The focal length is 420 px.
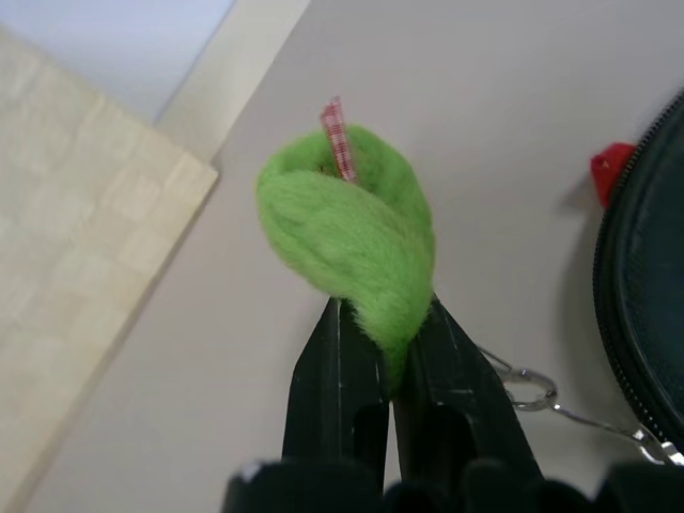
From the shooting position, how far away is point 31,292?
0.293 metres

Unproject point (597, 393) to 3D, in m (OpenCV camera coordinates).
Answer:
(0.079, 0.042, 0.128)

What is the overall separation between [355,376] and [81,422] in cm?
36.6

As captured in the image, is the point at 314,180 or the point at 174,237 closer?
the point at 314,180

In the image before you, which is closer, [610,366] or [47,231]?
[610,366]

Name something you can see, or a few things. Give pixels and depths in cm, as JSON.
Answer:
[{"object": "green ball", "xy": [348, 230], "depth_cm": 7.2}]

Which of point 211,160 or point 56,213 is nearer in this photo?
point 56,213

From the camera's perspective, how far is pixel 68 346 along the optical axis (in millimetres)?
317

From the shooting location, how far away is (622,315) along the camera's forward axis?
0.383ft

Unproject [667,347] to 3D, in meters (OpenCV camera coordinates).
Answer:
(0.088, 0.024, 0.111)

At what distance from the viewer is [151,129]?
316 mm

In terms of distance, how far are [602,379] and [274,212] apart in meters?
0.115

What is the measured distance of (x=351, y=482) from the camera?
4.9cm

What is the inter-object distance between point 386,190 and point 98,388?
1.117ft

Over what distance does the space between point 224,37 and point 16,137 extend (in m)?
0.351

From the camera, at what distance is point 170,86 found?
0.528 meters

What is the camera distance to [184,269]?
0.340 metres

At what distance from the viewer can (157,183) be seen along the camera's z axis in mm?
327
